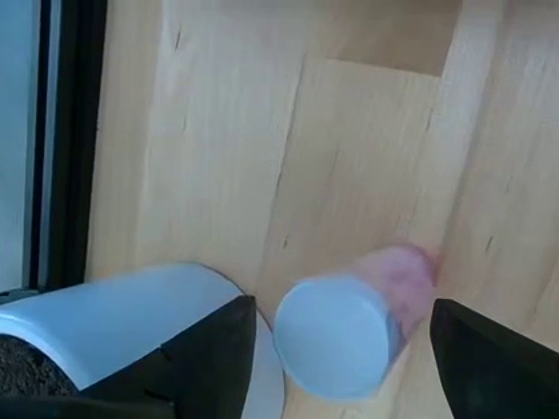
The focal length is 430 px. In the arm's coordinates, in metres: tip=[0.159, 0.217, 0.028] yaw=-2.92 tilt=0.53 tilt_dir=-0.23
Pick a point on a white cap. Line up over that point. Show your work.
White cap: pixel (336, 334)
Spot straight below the gripper: (346, 319)
Offset right in the image ≈ 0.005 m (measured in the arm's xy plane; from this camera angle, the point appears left of the landing spot)
Offset up in the image ≈ 0.002 m
Image right, in the arm's axes = (cos(yaw), sin(yaw)) = (cos(-2.92), sin(-2.92)) = (-0.976, -0.220)
Image up, in the arm's axes = (-sin(yaw), cos(yaw)) = (0.220, -0.976)
Move = offset right × image right + offset up × image up = 0.005 × (-0.976, -0.220) + 0.002 × (0.220, -0.976) = (-0.004, -0.003) m
Goal = tip + move = (0.159, 0.217) + (-0.004, -0.003) = (0.155, 0.214) m
Length of the move = √((-0.004)² + (-0.003)²) = 0.005 m
Lined up to begin with (within 0.02 m)? 0.005 < 0.02, so yes
